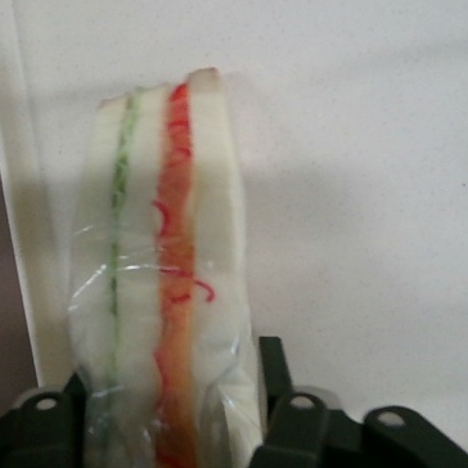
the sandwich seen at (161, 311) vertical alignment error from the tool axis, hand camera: up: 1in
